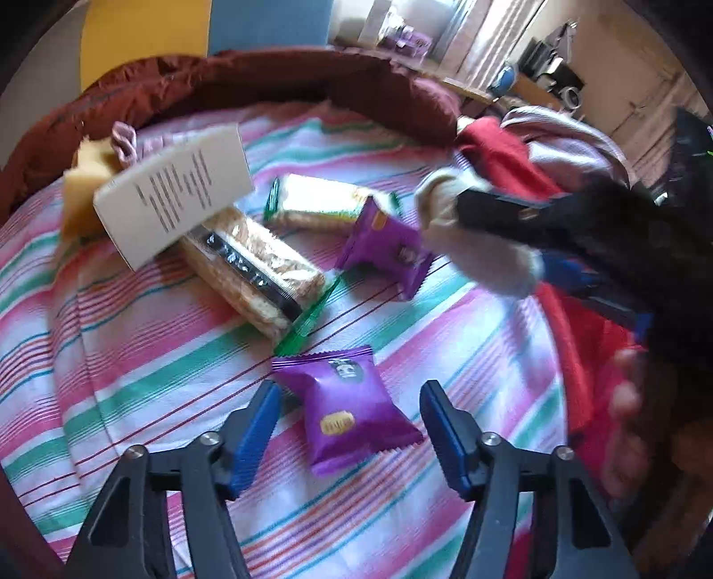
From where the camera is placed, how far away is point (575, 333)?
201 mm

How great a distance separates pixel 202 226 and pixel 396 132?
29.0cm

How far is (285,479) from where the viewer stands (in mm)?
116

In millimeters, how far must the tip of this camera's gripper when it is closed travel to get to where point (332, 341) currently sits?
36

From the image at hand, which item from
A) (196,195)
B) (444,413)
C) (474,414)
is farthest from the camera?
(474,414)

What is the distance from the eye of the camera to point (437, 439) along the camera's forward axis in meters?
0.090

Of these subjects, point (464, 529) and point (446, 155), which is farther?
point (446, 155)

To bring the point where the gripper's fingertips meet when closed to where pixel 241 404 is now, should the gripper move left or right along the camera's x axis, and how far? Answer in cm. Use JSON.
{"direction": "left", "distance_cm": 5.6}

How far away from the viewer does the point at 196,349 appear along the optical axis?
0.133 metres

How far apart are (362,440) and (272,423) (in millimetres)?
39

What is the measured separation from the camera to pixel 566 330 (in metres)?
0.194

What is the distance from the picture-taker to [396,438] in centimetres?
11.3

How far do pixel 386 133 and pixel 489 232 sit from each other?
28.5cm

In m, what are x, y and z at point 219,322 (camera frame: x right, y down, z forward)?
(-0.074, 0.007, 0.144)

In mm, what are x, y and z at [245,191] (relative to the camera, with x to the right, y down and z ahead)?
(-68, -77, 156)

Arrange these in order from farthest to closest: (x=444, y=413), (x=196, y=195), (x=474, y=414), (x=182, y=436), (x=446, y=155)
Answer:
(x=446, y=155) > (x=474, y=414) > (x=196, y=195) > (x=182, y=436) > (x=444, y=413)

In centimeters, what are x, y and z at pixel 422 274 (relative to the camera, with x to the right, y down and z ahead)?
(4.9, -2.5, 17.9)

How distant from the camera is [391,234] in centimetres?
16.8

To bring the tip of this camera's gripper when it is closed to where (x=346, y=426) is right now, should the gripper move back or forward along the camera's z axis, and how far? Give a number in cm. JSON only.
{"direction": "back", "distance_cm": 2.4}

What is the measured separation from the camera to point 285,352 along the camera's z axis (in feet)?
0.457

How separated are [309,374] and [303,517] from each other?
0.077m

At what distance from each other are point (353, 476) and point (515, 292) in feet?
0.426

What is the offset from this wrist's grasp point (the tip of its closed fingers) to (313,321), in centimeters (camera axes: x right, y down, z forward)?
(-2.0, -2.9, 2.2)

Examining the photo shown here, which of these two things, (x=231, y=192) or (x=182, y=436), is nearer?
(x=182, y=436)

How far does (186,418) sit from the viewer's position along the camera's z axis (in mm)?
115

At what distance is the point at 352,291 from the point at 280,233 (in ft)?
0.219

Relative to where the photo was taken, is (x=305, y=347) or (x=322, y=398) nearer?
(x=322, y=398)
